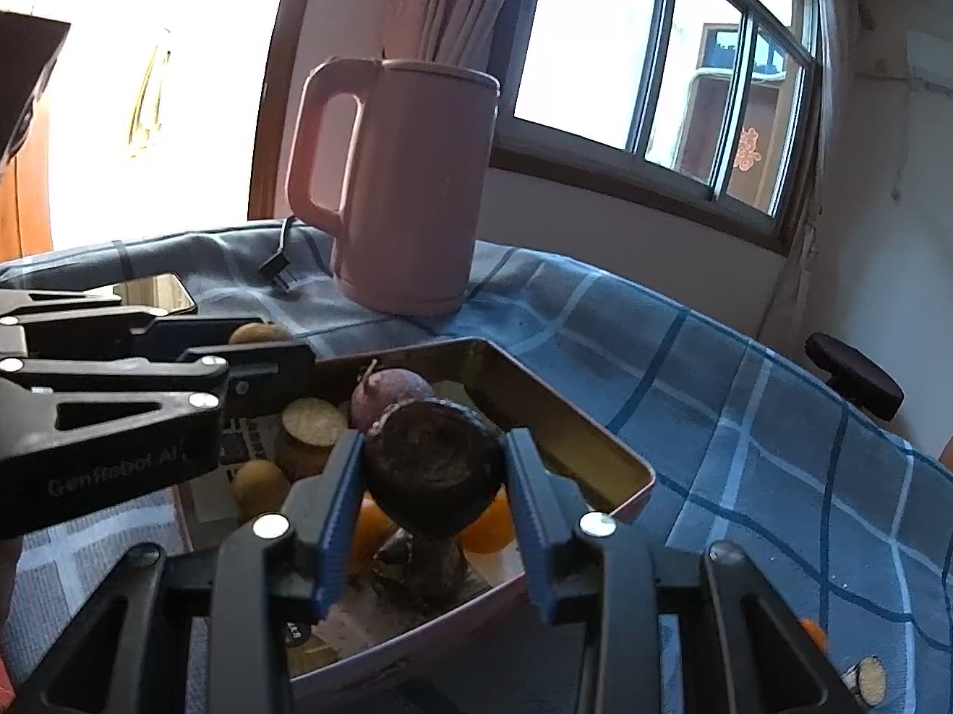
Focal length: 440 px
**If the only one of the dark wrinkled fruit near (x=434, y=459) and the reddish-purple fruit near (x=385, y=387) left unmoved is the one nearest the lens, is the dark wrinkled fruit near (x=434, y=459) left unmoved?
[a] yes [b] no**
[a] yes

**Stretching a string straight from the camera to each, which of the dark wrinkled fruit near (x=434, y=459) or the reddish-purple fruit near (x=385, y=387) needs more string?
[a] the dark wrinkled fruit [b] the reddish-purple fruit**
[b] the reddish-purple fruit

